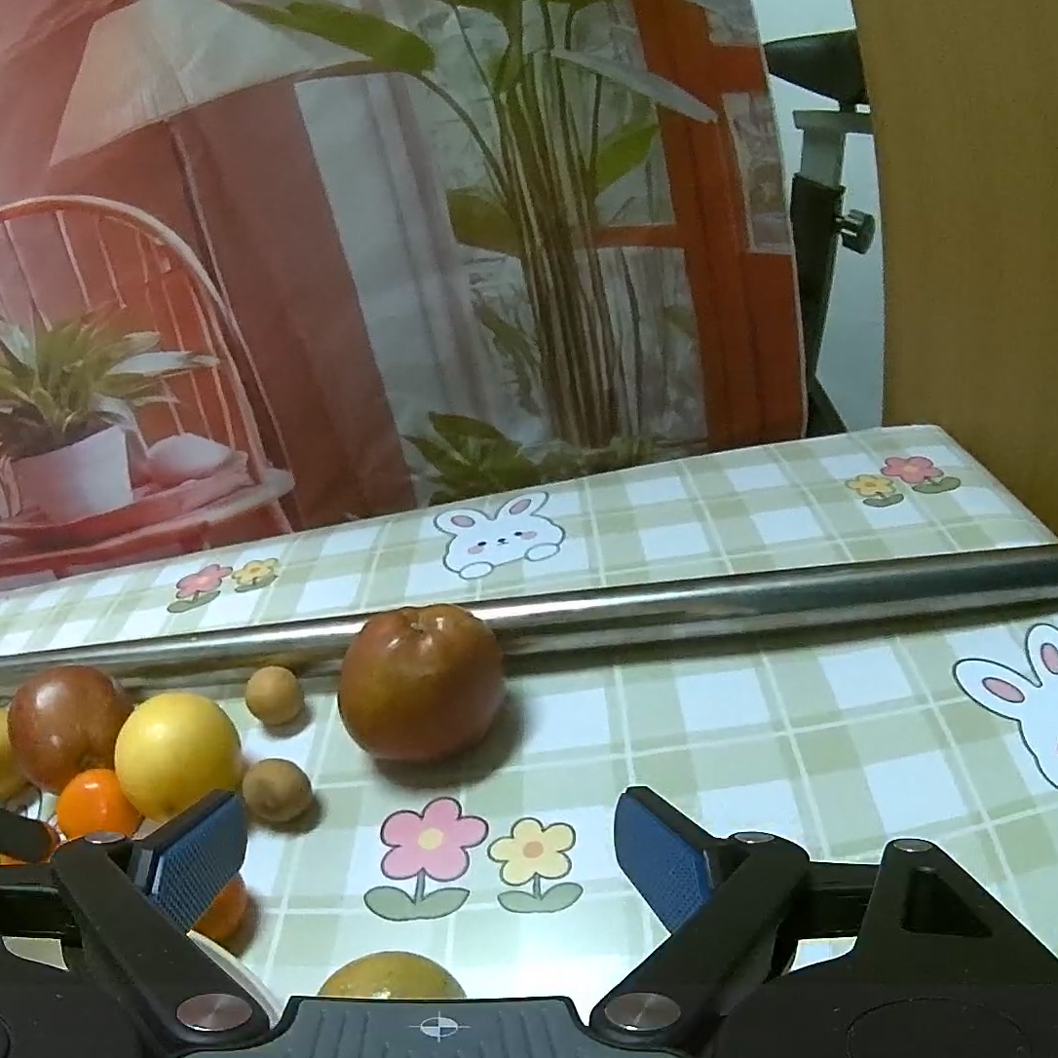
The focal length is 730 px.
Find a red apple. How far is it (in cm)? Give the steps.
Pixel: (423, 688)
Opposite edges: (338, 692), (504, 676)
Apparent size = sqrt((504 - 338)^2 + (692 - 676)^2) = 167 px
Physical size ≈ 6.7 cm
Distance = focal length * physical size / apparent size = 730 * 6.7 / 167 = 29.3 cm
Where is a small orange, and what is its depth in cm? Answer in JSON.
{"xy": [93, 802], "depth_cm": 29.3}
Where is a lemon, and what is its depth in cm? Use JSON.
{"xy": [179, 749], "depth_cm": 28.5}
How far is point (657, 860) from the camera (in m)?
0.112
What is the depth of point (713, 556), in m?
0.367
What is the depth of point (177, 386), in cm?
63.4
